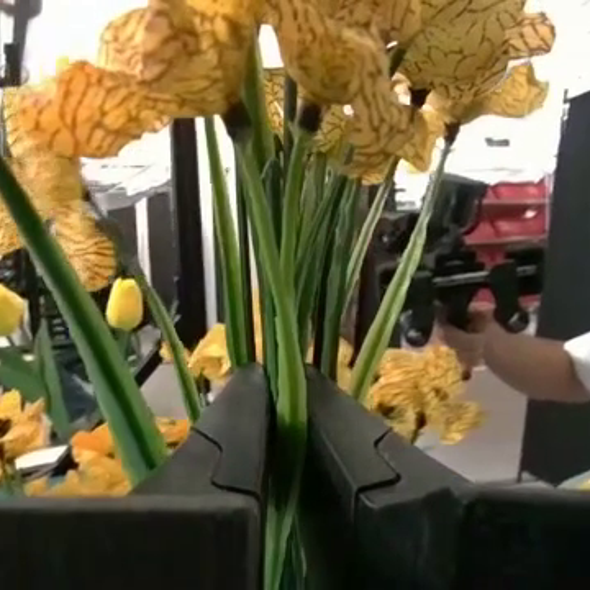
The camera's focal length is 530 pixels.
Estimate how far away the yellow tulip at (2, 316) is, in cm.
48.8
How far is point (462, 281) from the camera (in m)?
0.560
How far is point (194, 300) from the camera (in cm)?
82.4
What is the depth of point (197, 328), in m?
0.830
